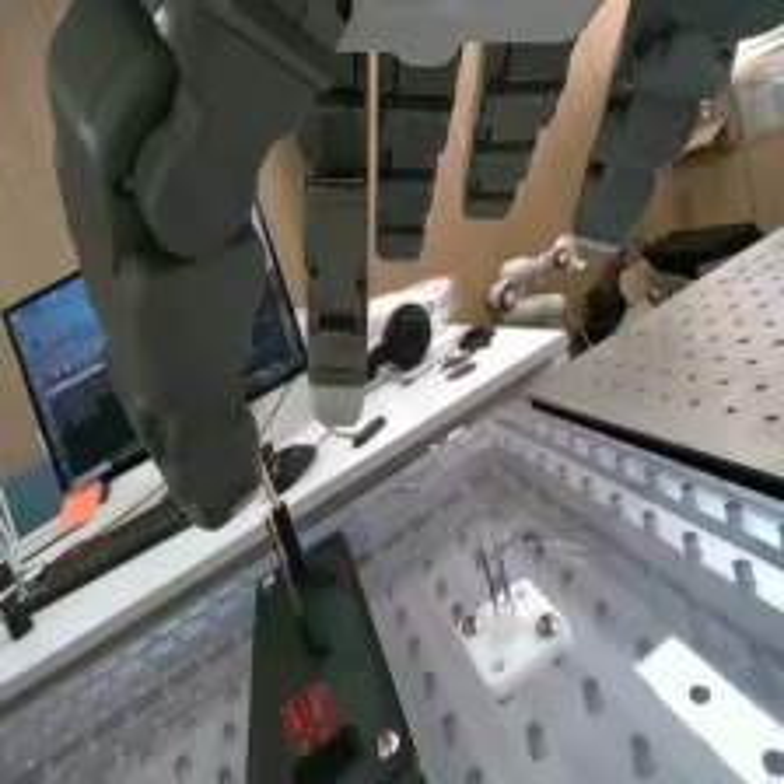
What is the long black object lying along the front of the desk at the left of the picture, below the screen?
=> A keyboard
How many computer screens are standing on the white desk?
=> One
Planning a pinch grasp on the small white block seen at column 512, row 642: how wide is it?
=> I'd say 3.9 centimetres.
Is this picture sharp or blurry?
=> Blurry
